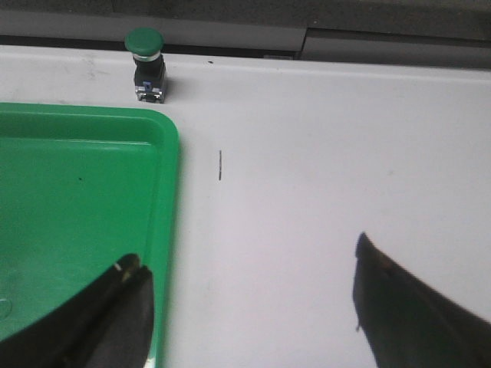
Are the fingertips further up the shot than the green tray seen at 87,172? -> no
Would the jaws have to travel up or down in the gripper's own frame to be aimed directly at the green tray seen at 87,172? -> down
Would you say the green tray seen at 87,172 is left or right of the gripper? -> left
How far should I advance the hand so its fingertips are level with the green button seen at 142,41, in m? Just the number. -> 0.302
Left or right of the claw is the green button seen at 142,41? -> left
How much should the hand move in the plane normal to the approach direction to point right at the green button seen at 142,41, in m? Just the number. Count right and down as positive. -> -0.106, -0.063
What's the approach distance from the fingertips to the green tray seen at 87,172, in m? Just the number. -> 0.253
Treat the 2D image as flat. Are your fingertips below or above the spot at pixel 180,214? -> below
